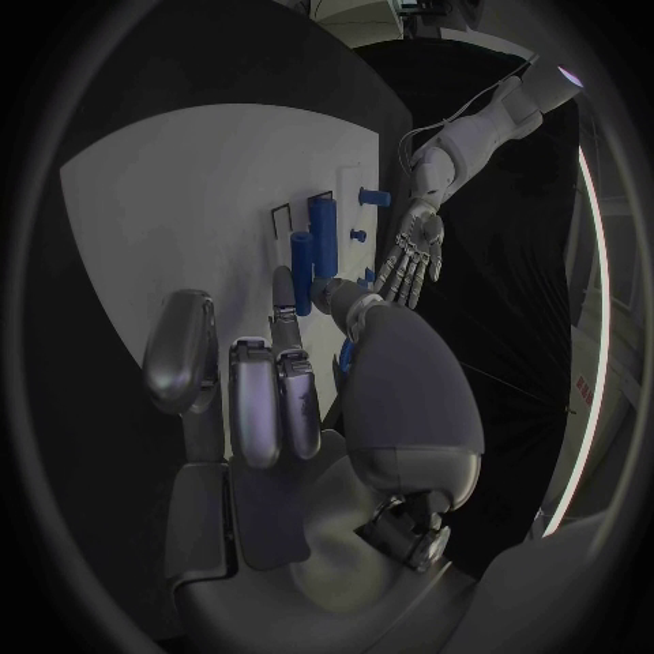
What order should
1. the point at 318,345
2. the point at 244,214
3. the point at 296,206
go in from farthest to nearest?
1. the point at 318,345
2. the point at 296,206
3. the point at 244,214

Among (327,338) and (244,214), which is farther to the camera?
(327,338)

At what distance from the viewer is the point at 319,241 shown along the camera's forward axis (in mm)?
153

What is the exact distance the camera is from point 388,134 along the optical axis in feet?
0.966

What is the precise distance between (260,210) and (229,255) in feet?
0.124

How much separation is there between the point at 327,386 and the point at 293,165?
0.274 metres

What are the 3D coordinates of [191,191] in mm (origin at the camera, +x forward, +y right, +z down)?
(81, -78, -64)

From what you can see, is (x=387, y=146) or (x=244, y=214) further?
(x=387, y=146)

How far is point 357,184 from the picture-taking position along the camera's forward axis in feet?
0.763

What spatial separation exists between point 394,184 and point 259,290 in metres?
0.423

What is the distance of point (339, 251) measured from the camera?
23.7 centimetres

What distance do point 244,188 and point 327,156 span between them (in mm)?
112

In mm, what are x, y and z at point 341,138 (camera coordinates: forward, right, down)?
(179, 22, -184)

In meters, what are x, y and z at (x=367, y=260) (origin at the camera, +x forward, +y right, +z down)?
(0.333, 0.084, -0.099)

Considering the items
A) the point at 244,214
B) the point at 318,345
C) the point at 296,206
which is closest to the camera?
the point at 244,214

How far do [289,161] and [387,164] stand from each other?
30.2cm

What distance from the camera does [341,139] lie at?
0.588 ft

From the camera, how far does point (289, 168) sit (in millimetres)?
136

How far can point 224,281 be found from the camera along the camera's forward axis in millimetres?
119

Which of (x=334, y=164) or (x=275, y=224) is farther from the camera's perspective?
(x=334, y=164)

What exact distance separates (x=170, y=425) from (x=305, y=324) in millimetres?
155

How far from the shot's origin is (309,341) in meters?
0.225

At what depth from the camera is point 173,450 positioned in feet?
0.349
